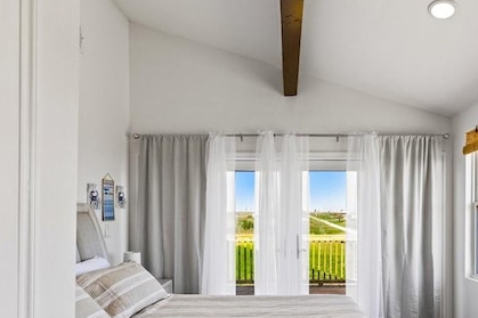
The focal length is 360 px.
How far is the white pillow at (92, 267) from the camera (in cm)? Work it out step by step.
Opposite edges: (75, 271), (108, 261)
Physical span: about 25.6 cm
Apparent span = sqrt((108 - 75)^2 + (271 - 261)^2) = 34 px
Distance = focal length * physical span / apparent span = 360 * 25.6 / 34 = 271.1 cm
